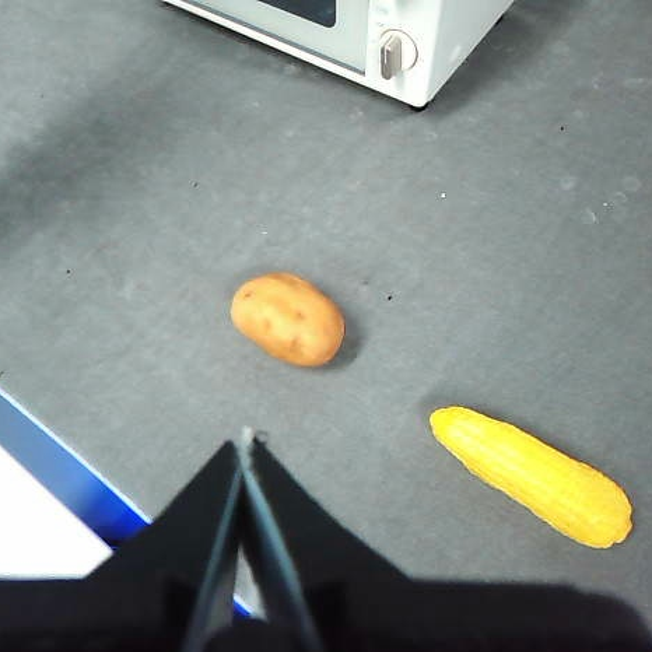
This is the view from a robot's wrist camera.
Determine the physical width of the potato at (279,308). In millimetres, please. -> 61 millimetres.
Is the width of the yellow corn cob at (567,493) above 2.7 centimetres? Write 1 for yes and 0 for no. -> 1
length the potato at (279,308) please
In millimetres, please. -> 88 millimetres.
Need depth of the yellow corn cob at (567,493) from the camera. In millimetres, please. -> 393 millimetres.
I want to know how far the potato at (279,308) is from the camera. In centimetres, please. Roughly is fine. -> 46 centimetres.
